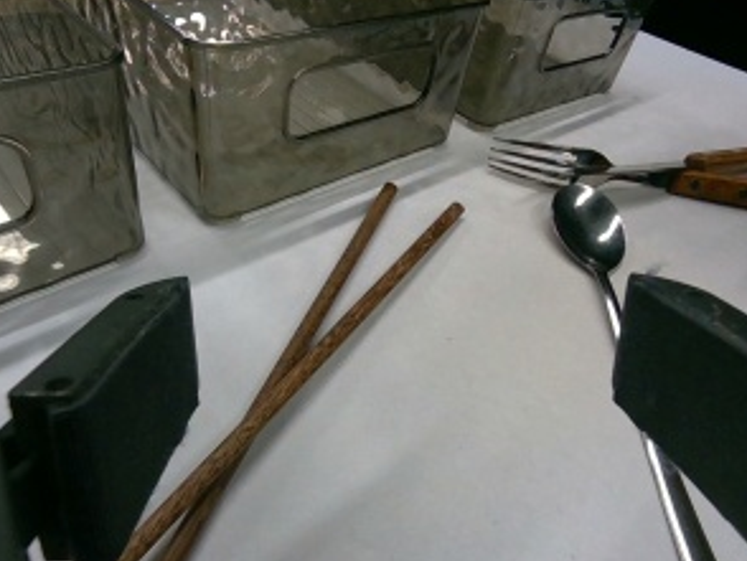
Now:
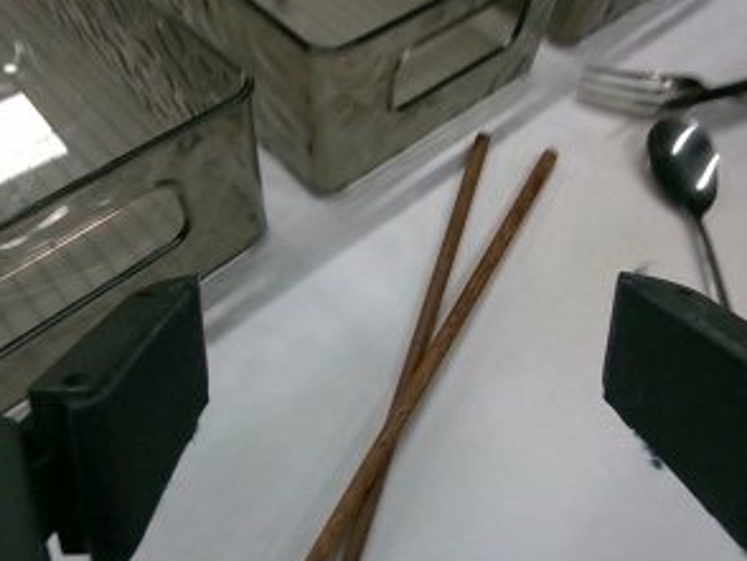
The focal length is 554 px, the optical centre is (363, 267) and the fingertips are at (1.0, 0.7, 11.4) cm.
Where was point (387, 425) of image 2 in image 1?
[225, 441]
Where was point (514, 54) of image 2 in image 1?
[425, 119]
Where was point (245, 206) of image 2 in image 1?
[118, 213]
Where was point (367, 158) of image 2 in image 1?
[263, 190]
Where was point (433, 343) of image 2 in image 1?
[300, 362]
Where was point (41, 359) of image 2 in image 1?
out of view
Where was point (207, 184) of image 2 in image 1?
[61, 159]
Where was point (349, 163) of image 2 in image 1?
[241, 190]
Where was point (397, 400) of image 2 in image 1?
[247, 417]
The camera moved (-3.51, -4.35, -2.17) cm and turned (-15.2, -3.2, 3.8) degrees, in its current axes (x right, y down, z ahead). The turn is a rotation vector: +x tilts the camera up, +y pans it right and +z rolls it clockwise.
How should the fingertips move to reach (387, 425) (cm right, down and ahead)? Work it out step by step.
Match in image 1: (225, 441)
Lens distortion: small
With the camera's turn undone = (225, 441) rotated by (15.2, 3.2, -3.8) degrees = (270, 295)
Parallax in y = 295 - 425 = -130 px
Pixels from centre = 295 - 267 = 28 px
Depth = (focal length * move down - pixels from centre * move ahead) / parallax = (554 * (-4.35) - 28 * (-2.17)) / (-130) = (-2409.9 - (-60.76)) / (-130) = -2349.14 / (-130) = 18.1 cm
Right of the camera = (x - centre x) * depth / focal length = (387 - 363) * 18.1 / 554 = 0.8 cm
Down from the camera = (y - centre y) * depth / focal length = (425 - 267) * 18.1 / 554 = 5.2 cm
From the fingertips = (right, down, depth) - fingertips = (0.8, 5.2, 18.1) - (1.0, 0.7, 11.4) = (-0.2, 4.5, 6.7) cm
Is that point where the fingertips would close? no
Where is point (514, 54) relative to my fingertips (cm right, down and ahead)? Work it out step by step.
Match in image 1: (425, 119)
Lens distortion: small
With the camera's turn undone = (425, 119) rotated by (15.2, 3.2, -3.8) degrees = (449, -62)
Parallax in y = -62 - 54 = -116 px
Pixels from centre = -62 - 267 = -329 px
Depth = (focal length * move down - pixels from centre * move ahead) / parallax = (554 * (-4.35) - (-329) * (-2.17)) / (-116) = (-2409.9 - 713.93) / (-116) = -3123.83 / (-116) = 26.9 cm
Right of the camera = (x - centre x) * depth / focal length = (514 - 363) * 26.9 / 554 = 7.3 cm
Down from the camera = (y - centre y) * depth / focal length = (54 - 267) * 26.9 / 554 = -10.3 cm
From the fingertips = (right, down, depth) - fingertips = (7.3, -10.3, 26.9) - (1.0, 0.7, 11.4) = (6.3, -11.0, 15.5) cm
Is that point where the fingertips would close? no
